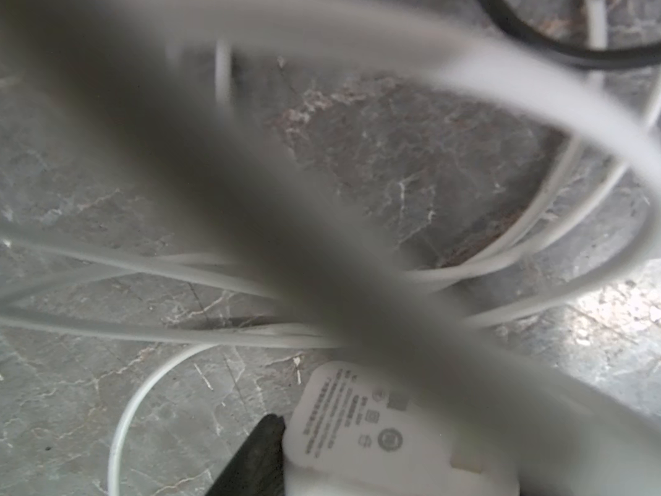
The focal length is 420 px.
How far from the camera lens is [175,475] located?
0.519 ft

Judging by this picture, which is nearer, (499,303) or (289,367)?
(499,303)

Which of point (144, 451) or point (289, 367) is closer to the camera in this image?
point (289, 367)

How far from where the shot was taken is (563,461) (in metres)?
0.093

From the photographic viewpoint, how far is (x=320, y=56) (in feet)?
0.265

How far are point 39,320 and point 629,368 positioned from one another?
163 millimetres

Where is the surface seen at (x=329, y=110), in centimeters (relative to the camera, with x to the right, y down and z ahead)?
(0.0, -2.7, 8.5)

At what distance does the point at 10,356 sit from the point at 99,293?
0.049m

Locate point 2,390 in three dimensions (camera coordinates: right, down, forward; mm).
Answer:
(-106, 43, 165)

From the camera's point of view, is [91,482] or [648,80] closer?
[648,80]

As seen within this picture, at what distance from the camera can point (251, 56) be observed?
86 millimetres

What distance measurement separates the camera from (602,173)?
0.072m

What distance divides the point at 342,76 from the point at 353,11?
12 mm

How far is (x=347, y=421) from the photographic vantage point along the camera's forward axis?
0.276ft

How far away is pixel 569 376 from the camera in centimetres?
9.4

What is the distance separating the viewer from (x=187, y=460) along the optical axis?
0.500 feet

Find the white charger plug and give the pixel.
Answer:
(381,448)

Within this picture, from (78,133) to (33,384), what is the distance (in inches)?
3.54
